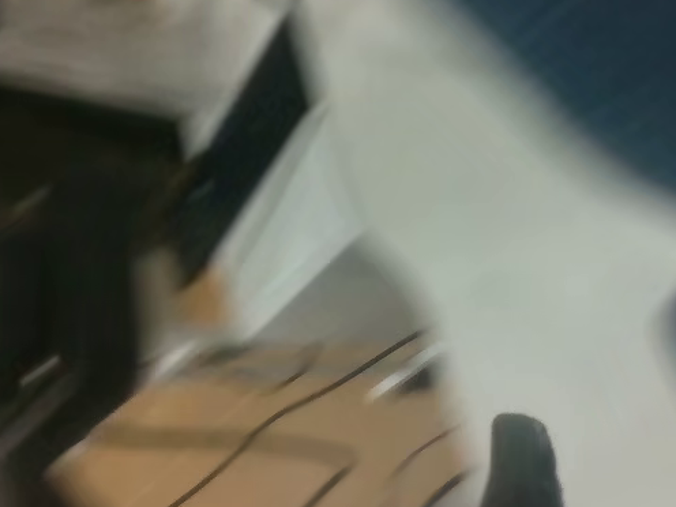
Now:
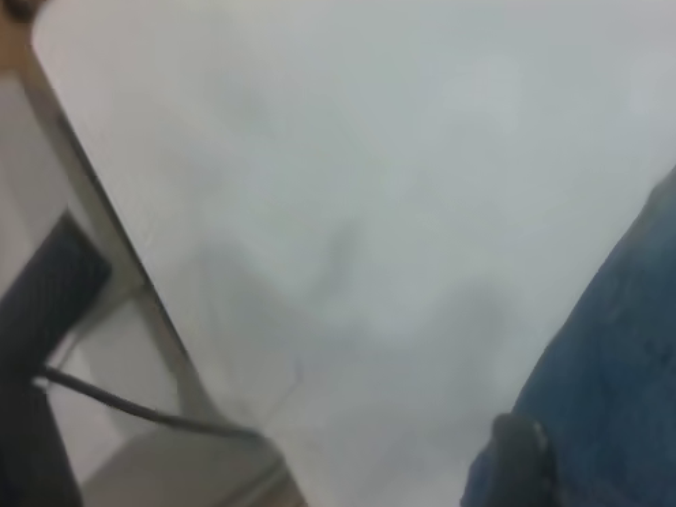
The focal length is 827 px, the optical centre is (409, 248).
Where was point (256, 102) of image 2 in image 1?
out of view
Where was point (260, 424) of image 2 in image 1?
[386, 263]
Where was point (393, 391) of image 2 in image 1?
[574, 239]
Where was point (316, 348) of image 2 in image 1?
[466, 157]
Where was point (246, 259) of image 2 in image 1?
[383, 15]
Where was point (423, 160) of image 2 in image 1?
out of view
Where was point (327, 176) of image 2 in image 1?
out of view
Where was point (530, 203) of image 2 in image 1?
out of view
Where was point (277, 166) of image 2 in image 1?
out of view
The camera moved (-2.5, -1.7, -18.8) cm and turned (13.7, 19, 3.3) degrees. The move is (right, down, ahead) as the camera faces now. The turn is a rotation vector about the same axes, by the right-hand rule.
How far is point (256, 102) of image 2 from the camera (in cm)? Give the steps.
In image 1: out of view, so can't triangulate
Depth by eye ≈ 55.4 cm
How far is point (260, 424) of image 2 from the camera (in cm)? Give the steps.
In image 1: (386, 263)
Lens distortion: small
Without the rotation = (386, 263) rotated by (-13.7, -19, -3.3) degrees = (98, 486)
Disparity in x = 98 - 260 = -162 px
Pixels from centre = 98 - 409 = -311 px
Depth = (focal length * move right - pixels from centre * move ahead) / disparity = (827 * (-2.5) - (-311) * (-18.8)) / (-162) = (-2067.5 - 5846.8) / (-162) = -7914.3 / (-162) = 48.9 cm
